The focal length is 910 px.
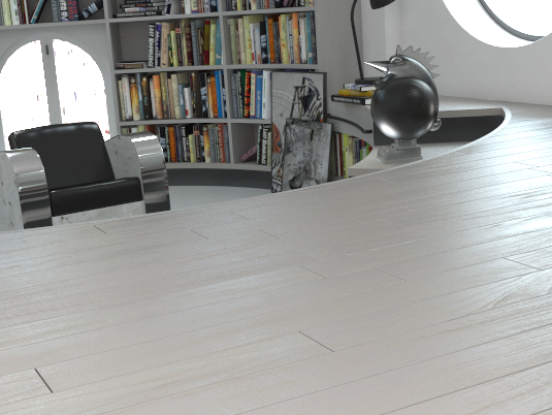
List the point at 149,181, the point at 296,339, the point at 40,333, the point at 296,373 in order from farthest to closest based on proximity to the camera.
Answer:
the point at 149,181 > the point at 40,333 > the point at 296,339 > the point at 296,373

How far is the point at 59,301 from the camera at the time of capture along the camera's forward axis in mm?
2036

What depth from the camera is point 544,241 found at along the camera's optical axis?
2.25m

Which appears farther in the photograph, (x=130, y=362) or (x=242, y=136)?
(x=242, y=136)

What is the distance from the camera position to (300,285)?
2031mm

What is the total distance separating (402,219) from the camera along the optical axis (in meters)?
2.57

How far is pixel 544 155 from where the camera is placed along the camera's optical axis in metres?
3.40

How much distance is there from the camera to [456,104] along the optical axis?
16.8 ft

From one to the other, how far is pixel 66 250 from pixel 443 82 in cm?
363

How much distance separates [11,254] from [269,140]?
13.7ft

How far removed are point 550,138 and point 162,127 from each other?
151 inches

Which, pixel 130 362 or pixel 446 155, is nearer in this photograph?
pixel 130 362

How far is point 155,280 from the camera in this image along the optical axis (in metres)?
2.15

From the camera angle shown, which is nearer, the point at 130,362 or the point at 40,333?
the point at 130,362

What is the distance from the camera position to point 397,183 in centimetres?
307

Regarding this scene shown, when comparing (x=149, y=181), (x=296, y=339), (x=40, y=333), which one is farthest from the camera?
(x=149, y=181)

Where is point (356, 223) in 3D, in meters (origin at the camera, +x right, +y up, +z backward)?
(0.23, -0.04, -2.56)

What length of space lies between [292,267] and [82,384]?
725 mm

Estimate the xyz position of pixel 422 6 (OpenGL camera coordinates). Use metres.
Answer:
(0.91, 1.25, -5.68)

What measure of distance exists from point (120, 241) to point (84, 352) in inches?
33.5

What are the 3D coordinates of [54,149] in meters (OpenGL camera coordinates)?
(-1.25, 0.33, -5.19)

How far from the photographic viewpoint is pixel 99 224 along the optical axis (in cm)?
277

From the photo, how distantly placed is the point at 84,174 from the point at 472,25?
2.43 metres
